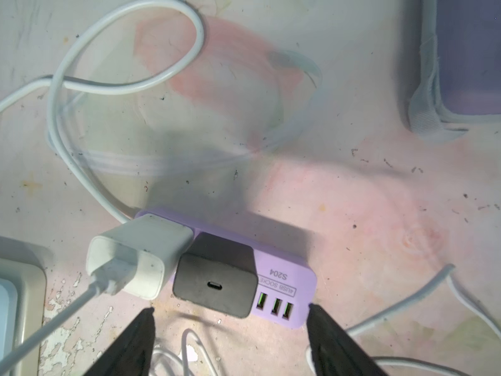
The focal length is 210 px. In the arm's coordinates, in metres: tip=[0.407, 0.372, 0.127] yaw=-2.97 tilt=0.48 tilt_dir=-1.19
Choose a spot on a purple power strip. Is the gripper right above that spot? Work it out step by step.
Purple power strip: pixel (280, 286)
Spot straight below the gripper: (232, 288)
Gap right in the image ≈ 0.034 m
Gap up in the image ≈ -0.018 m
Image right, in the arm's axes = (cos(yaw), sin(yaw)) = (cos(-2.97), sin(-2.97)) = (-0.985, -0.171)
Image up, in the arm's axes = (-sin(yaw), cos(yaw)) = (0.171, -0.985)
Move = gap right * image right + gap up * image up = 0.034 * (-0.985, -0.171) + (-0.018) * (0.171, -0.985) = (-0.037, 0.012) m
Goal = tip + move = (0.407, 0.372) + (-0.037, 0.012) = (0.370, 0.384) m
Length of the move = sqrt((-0.037)^2 + 0.012^2) = 0.039 m
Lined up (within 0.02 m)? 0.039 >= 0.02, so no
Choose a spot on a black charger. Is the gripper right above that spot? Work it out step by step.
Black charger: pixel (216, 280)
Spot straight below the gripper: (232, 288)
Gap right in the image ≈ -0.009 m
Gap up in the image ≈ 0.005 m
Image right, in the arm's axes = (cos(yaw), sin(yaw)) = (cos(-2.97), sin(-2.97)) = (-0.985, -0.171)
Image up, in the arm's axes = (-sin(yaw), cos(yaw)) = (0.171, -0.985)
Move = gap right * image right + gap up * image up = -0.009 * (-0.985, -0.171) + 0.005 * (0.171, -0.985) = (0.010, -0.003) m
Goal = tip + move = (0.407, 0.372) + (0.010, -0.003) = (0.417, 0.369) m
Length of the move = sqrt(0.010^2 + (-0.003)^2) = 0.010 m
Lined up (within 0.02 m)? 0.010 < 0.02, so yes
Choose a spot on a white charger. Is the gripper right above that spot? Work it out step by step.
White charger: pixel (134, 260)
Spot straight below the gripper: (232, 288)
Gap right in the image ≈ -0.055 m
Gap up in the image ≈ 0.016 m
Image right, in the arm's axes = (cos(yaw), sin(yaw)) = (cos(-2.97), sin(-2.97)) = (-0.985, -0.171)
Image up, in the arm's axes = (-sin(yaw), cos(yaw)) = (0.171, -0.985)
Move = gap right * image right + gap up * image up = -0.055 * (-0.985, -0.171) + 0.016 * (0.171, -0.985) = (0.057, -0.006) m
Goal = tip + move = (0.407, 0.372) + (0.057, -0.006) = (0.464, 0.366) m
Length of the move = sqrt(0.057^2 + (-0.006)^2) = 0.057 m
Lined up (within 0.02 m)? 0.057 >= 0.02, so no
